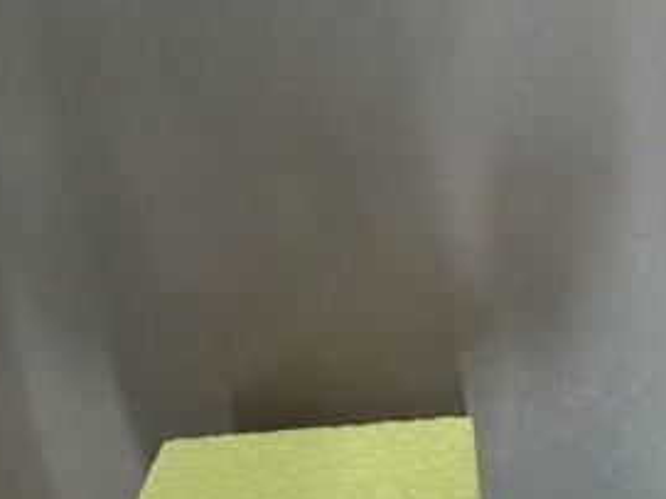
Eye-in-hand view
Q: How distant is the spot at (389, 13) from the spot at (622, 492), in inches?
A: 4.1 in
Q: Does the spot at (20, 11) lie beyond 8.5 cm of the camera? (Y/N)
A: Y
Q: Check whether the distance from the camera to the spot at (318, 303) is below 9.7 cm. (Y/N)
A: N
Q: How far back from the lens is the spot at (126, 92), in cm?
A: 17.8 cm
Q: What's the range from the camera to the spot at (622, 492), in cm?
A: 18.8 cm
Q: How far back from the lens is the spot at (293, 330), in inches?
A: 7.3 in
